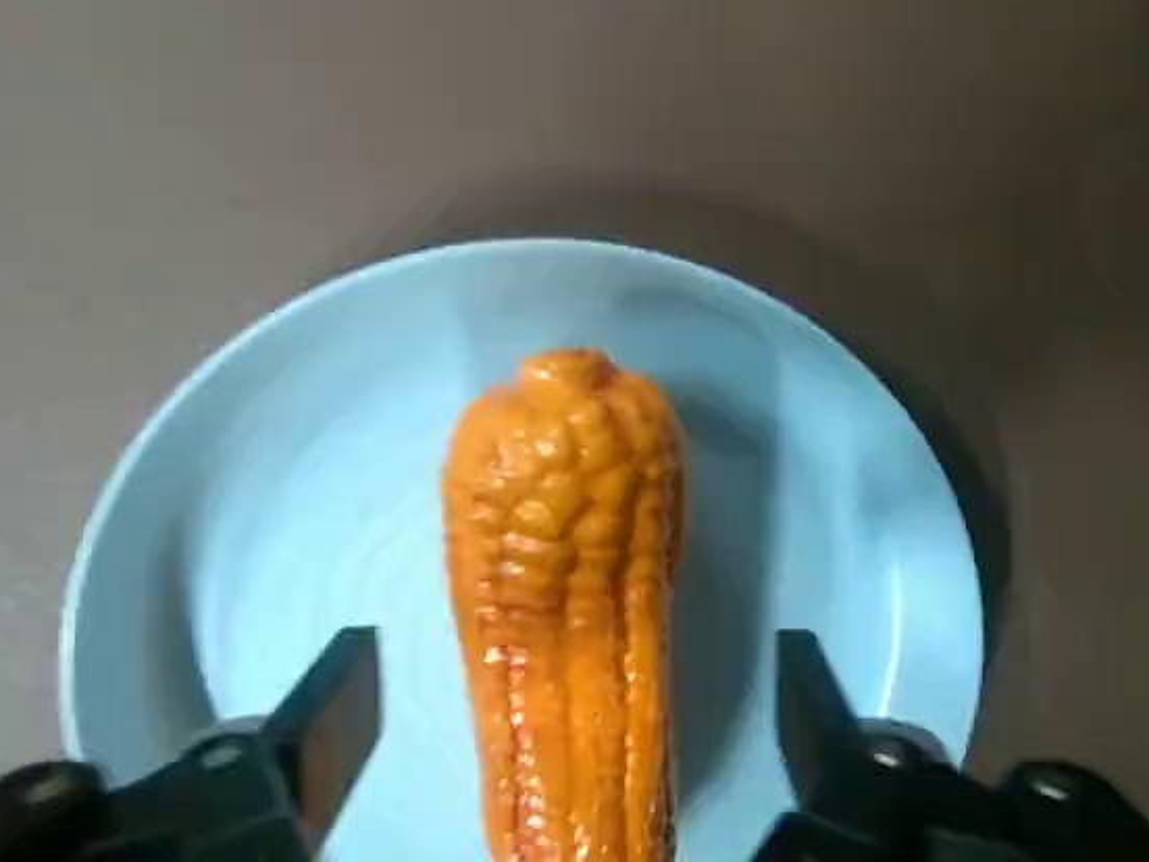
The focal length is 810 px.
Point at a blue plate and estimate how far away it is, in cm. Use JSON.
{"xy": [265, 519], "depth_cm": 17.0}
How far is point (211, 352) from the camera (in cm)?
16.6
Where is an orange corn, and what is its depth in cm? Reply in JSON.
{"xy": [567, 461], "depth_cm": 12.9}
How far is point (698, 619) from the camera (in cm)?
18.5
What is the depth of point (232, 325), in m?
0.166
